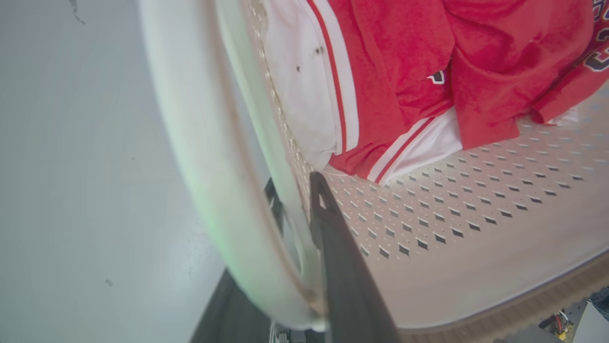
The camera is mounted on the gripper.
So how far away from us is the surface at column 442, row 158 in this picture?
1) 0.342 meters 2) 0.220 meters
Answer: 2) 0.220 meters
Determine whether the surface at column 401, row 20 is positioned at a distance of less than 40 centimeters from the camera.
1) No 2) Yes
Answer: 2) Yes
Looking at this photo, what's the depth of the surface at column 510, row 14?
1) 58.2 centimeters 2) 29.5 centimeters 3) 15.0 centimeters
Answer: 3) 15.0 centimeters
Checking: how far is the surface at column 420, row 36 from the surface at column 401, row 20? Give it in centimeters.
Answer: 1.9 centimeters
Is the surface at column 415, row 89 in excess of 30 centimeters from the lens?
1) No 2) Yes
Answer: 1) No
